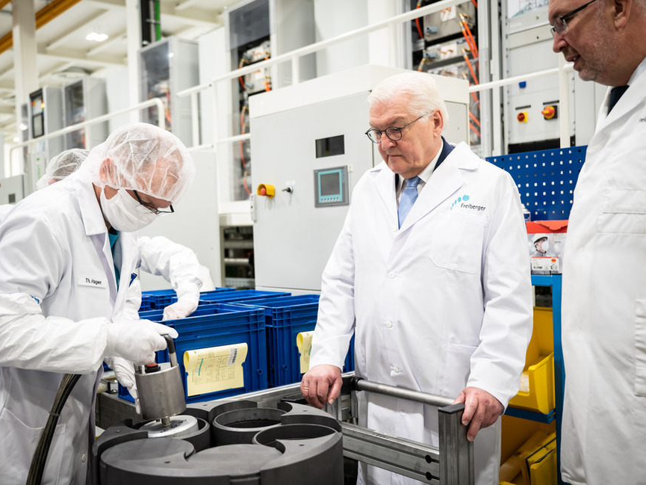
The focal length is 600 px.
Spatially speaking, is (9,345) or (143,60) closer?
(9,345)

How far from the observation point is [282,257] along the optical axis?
9.87 feet

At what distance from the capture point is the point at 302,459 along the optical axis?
0.96m

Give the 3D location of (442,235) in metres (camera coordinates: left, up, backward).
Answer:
(-0.31, 0.02, -1.54)

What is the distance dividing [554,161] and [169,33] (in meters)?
8.17

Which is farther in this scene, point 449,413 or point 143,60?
point 143,60

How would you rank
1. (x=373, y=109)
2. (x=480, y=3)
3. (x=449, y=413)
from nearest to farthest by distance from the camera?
(x=449, y=413)
(x=373, y=109)
(x=480, y=3)

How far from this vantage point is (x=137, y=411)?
1527 millimetres

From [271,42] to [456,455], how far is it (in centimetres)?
521

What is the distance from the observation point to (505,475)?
2186 millimetres

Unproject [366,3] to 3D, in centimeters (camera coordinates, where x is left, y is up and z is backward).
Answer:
(-43, 237, -593)

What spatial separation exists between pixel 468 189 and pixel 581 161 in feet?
2.36

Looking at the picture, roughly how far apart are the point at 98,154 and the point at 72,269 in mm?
326

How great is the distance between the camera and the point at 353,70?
99.9 inches

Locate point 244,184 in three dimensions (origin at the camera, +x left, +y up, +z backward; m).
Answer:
(0.73, 0.54, -5.61)

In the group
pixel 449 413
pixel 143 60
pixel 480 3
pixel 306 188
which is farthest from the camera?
pixel 143 60

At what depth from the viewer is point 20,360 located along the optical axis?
4.21 feet

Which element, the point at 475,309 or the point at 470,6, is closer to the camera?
the point at 475,309

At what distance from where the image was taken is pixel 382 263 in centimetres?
162

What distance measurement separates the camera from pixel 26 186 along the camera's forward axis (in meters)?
6.70

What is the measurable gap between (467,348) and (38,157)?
6265mm

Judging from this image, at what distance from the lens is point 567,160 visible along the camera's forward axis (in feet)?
6.84

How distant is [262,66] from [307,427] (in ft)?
9.87
